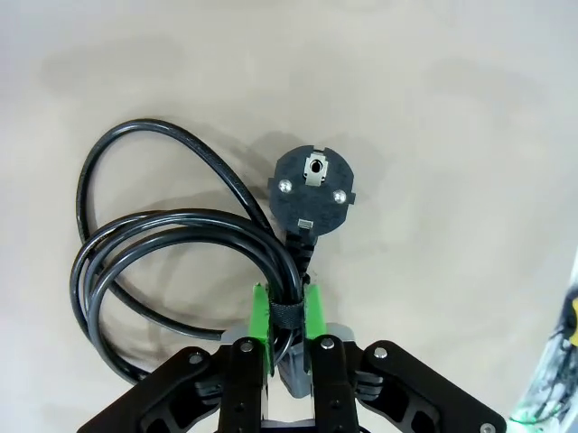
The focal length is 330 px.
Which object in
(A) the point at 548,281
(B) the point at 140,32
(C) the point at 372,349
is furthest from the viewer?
(A) the point at 548,281

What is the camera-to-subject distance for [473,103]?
155 mm

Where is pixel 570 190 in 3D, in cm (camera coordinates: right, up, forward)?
(20.9, 2.3, 17.7)

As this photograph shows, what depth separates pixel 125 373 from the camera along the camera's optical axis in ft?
0.544

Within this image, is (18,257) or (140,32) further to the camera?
(18,257)

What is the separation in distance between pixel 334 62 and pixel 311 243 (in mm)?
87

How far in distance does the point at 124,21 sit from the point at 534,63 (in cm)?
24.3

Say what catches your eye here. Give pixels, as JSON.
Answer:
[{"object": "plug cable", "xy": [313, 189]}]

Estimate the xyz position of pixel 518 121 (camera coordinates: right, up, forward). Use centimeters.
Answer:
(14.2, 6.2, 16.0)

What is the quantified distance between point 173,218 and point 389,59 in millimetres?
130

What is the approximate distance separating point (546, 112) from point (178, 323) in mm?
267

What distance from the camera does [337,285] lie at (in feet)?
0.580

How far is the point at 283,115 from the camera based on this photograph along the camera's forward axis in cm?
15.0

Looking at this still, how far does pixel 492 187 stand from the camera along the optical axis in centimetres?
17.0

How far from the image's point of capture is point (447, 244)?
177mm

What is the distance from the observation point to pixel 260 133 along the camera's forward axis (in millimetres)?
152

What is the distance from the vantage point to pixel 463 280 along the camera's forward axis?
18.5 cm

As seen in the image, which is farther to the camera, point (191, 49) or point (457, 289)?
point (457, 289)
